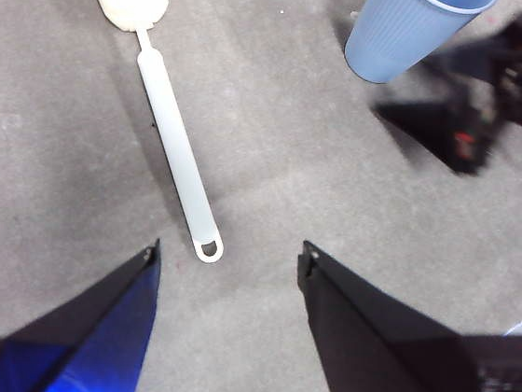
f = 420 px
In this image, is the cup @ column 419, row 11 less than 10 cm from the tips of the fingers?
no
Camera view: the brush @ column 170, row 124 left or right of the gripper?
left
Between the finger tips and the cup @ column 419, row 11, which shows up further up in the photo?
the cup @ column 419, row 11
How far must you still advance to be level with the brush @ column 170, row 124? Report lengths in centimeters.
18.6 cm
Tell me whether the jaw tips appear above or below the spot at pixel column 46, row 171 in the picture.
below
